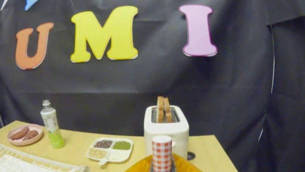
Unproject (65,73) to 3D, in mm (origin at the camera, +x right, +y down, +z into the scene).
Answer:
(-444, -78, 707)

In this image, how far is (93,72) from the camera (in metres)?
0.709

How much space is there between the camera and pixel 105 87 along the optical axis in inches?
28.17

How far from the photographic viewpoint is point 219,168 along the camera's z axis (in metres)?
0.373

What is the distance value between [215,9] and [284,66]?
45.9 cm

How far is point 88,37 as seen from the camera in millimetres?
684

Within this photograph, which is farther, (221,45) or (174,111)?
(221,45)

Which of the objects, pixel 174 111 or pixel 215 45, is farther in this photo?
pixel 215 45

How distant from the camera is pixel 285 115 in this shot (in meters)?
0.506

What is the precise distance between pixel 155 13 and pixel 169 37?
15.4 cm

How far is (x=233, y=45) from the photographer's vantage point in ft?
2.175

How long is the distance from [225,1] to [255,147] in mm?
952

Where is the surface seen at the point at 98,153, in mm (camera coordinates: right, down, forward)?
(-194, 264, 470)

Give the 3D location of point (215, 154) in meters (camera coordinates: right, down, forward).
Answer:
(0.215, 0.273, 0.460)

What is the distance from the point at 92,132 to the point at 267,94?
95.3cm

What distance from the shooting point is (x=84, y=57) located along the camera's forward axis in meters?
0.698

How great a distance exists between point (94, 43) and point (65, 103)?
378mm

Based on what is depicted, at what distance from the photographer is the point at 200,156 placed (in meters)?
0.461

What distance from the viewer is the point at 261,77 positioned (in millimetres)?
651

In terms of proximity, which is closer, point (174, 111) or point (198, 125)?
point (174, 111)

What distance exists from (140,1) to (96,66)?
16.45 inches
